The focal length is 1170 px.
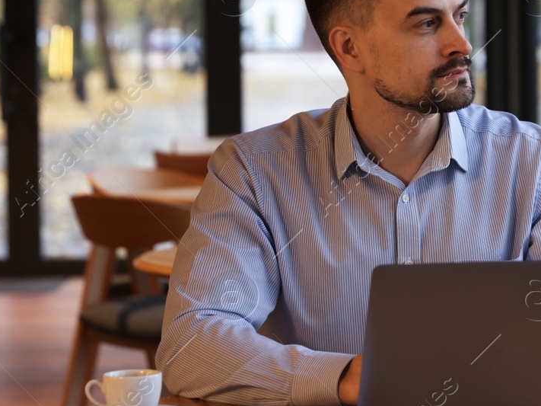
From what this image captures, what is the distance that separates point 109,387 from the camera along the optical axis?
1449 millimetres

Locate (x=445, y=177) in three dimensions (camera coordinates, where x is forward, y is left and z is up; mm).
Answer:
(1783, -268, 38)

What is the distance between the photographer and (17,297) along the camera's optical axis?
609cm

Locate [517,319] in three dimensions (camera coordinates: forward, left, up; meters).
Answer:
(1.26, -0.27, -0.13)

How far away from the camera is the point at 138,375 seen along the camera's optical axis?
57.5 inches

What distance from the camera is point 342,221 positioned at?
5.78 ft

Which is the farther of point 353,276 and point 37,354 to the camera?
point 37,354

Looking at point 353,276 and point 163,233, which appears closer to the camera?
point 353,276

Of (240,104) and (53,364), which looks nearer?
(53,364)

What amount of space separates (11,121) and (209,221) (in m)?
4.98

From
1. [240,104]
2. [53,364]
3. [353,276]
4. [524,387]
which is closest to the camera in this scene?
[524,387]

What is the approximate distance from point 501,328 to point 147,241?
224 cm

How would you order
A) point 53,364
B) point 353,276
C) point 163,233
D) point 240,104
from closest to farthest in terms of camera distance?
point 353,276
point 163,233
point 53,364
point 240,104

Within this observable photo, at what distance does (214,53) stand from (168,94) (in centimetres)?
34

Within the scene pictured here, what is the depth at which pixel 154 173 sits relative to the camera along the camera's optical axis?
4.36 meters

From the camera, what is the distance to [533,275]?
1.24 m

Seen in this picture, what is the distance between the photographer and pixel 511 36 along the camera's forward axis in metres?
6.13

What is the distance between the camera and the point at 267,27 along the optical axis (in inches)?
256

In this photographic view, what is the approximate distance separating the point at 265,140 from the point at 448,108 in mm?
309

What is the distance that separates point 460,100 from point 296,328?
417 millimetres

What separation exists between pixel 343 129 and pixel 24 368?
308cm

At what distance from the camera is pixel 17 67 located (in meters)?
6.55

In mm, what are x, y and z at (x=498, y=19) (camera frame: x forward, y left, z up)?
(6326, -1248, 1008)
